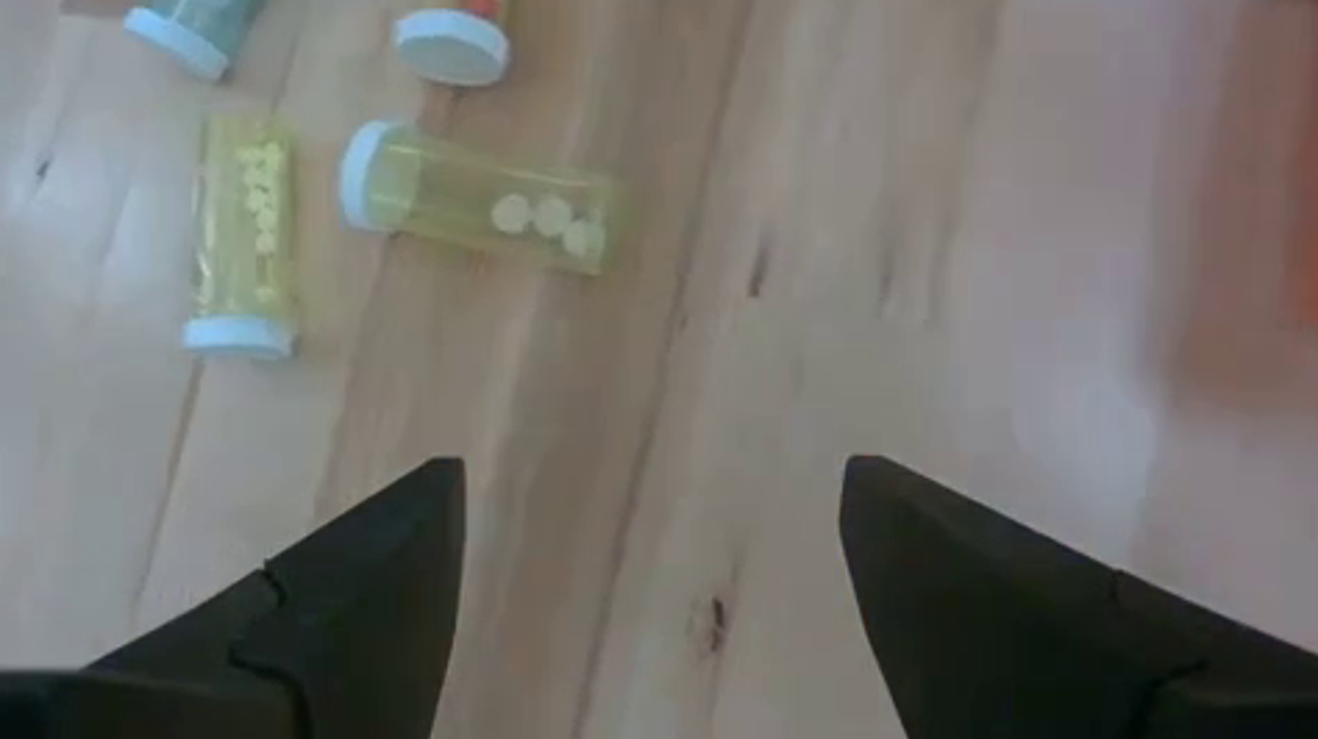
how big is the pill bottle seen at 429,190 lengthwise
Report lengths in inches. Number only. 2.5
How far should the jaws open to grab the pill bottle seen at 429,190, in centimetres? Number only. 2.1
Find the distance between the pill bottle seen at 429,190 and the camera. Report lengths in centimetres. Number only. 21.4
